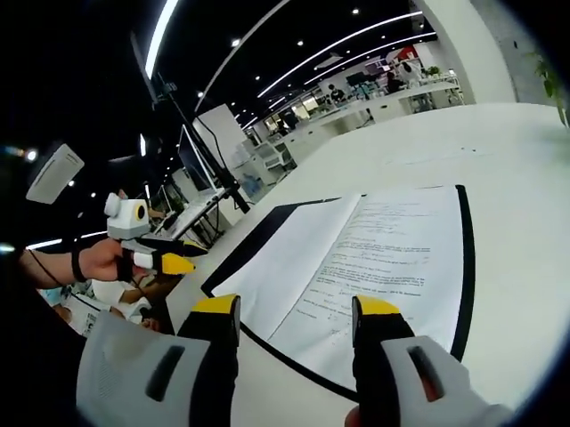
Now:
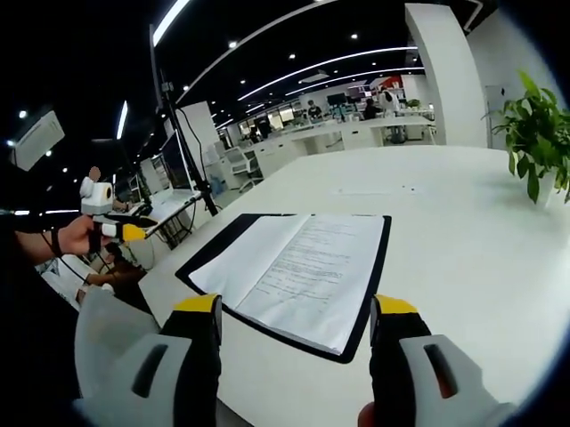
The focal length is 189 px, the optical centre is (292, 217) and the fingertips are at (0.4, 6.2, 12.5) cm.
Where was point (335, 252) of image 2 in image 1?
[405, 244]
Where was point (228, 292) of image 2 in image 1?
[260, 313]
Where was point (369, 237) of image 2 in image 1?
[445, 215]
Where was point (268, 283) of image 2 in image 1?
[313, 301]
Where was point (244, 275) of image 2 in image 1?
[281, 286]
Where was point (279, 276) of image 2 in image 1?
[329, 289]
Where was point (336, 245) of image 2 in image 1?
[405, 234]
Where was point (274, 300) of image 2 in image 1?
[324, 329]
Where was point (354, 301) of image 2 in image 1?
[450, 318]
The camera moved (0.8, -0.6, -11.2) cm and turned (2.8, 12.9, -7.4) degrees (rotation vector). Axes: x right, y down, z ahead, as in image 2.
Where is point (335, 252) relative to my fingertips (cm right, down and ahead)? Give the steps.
In image 1: (405, 244)
Lens distortion: too large to triangulate
Depth ~ 33.5 cm
Right of the camera ~ 7.9 cm
Down from the camera ~ 6.3 cm
Offset = (right, down, depth) - fingertips = (7.9, 6.3, 33.5) - (0.4, 6.2, 12.5) = (7.5, 0.1, 21.0) cm
Between the fingers? no
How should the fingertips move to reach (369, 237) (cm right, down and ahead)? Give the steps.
In image 1: (445, 215)
Lens distortion: too large to triangulate
Depth ~ 34.3 cm
Right of the camera ~ 14.9 cm
Down from the camera ~ 3.7 cm
Offset = (right, down, depth) - fingertips = (14.9, 3.7, 34.3) - (0.4, 6.2, 12.5) = (14.5, -2.5, 21.8) cm
Between the fingers? no
